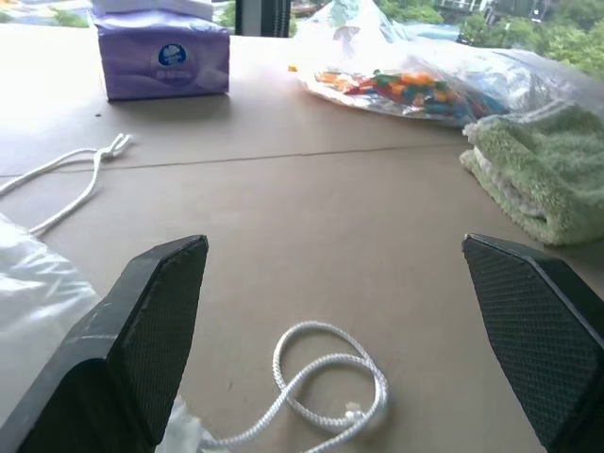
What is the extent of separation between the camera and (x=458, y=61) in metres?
0.433

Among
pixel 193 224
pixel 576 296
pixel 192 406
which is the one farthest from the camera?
pixel 193 224

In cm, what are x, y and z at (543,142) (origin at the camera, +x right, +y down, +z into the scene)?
(20.5, -7.4, 31.4)

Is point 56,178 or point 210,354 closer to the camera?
point 210,354

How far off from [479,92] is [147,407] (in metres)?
0.443

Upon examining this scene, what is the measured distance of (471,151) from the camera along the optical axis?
33.1 centimetres

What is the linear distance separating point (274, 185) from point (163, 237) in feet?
0.305

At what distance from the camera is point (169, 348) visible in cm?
7.4

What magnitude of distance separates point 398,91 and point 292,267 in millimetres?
271

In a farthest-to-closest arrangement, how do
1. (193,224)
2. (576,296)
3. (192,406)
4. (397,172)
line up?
(397,172) > (193,224) > (192,406) > (576,296)

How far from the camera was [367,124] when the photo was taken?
398mm

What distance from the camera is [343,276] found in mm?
208

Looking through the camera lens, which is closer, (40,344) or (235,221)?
(40,344)

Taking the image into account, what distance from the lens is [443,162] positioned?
0.346 meters

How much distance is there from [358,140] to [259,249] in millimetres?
193

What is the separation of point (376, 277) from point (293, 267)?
4.7 cm

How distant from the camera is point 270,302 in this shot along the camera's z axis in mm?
186

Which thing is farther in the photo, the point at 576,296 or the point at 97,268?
the point at 97,268

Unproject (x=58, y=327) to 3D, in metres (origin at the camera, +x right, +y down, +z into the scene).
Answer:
(-0.101, 0.041, 0.154)

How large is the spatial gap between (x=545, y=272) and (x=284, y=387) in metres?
0.112

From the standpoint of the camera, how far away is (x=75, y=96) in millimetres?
352

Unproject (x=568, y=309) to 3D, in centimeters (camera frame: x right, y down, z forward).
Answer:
(4.6, 1.4, 6.4)

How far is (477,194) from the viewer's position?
30.4 centimetres
